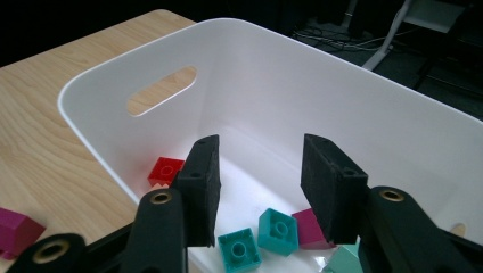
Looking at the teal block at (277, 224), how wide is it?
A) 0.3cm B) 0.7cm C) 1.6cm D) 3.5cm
D) 3.5cm
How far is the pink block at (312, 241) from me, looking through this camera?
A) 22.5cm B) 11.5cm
A) 22.5cm
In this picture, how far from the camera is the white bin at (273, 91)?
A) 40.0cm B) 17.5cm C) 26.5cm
C) 26.5cm
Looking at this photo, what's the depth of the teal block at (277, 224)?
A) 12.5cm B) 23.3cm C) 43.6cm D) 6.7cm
B) 23.3cm
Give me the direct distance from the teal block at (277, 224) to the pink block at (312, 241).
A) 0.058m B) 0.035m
B) 0.035m
